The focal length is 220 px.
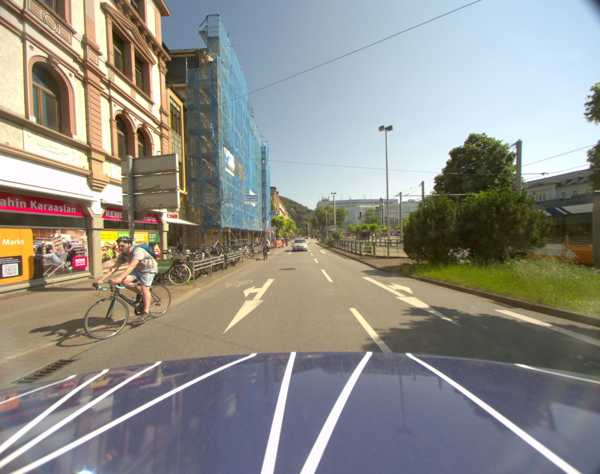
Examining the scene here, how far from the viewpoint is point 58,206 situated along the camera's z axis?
7.71 m

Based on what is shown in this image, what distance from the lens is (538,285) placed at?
552cm

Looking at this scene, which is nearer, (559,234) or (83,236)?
(83,236)

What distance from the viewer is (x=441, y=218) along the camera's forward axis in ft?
30.3

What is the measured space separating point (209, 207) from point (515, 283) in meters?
18.5

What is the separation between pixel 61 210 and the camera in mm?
7826

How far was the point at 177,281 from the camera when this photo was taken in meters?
7.74

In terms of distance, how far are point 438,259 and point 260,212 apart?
28.8m

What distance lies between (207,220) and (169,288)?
40.5 ft

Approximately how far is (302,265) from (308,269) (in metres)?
1.55

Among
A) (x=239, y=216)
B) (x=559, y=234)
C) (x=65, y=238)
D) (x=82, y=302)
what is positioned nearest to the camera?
(x=82, y=302)

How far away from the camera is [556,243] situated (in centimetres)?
1270

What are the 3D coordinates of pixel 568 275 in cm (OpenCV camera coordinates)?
(712, 103, 617)

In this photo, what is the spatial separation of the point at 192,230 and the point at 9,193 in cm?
1329

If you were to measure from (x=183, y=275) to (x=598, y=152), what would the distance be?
4352cm

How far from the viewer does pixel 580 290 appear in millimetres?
5131

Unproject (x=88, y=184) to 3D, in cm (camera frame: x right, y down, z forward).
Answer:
(-824, -205, 853)

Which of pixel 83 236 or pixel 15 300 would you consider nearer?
pixel 15 300

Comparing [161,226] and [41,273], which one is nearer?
[41,273]

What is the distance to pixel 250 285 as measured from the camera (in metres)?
8.26

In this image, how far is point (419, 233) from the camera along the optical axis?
959 centimetres

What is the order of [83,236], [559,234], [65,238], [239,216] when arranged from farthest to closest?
[239,216] > [559,234] > [83,236] > [65,238]

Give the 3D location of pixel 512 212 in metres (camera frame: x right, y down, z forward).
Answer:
(7.75, -0.90, 8.46)
